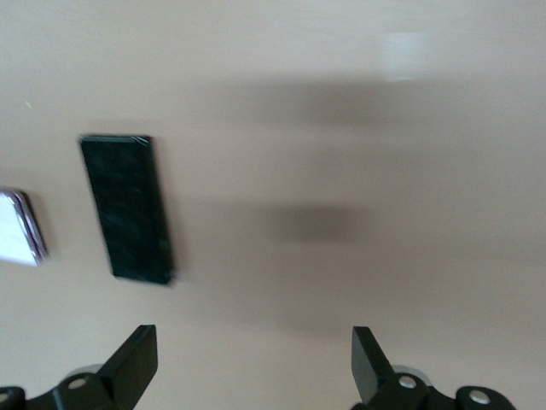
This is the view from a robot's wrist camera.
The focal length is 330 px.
shift to point the fingers at the long slim black phone at pixel (x=128, y=207) ... left: 13.8 centimeters / up: 4.8 centimeters
the long slim black phone at pixel (x=128, y=207) distance along gripper axis ... 17.1 centimeters
the pale lavender-white phone at pixel (x=17, y=240) relative offset (hand frame) ... left: 28.7 centimeters / up: 0.7 centimeters / forward: 21.4 centimeters
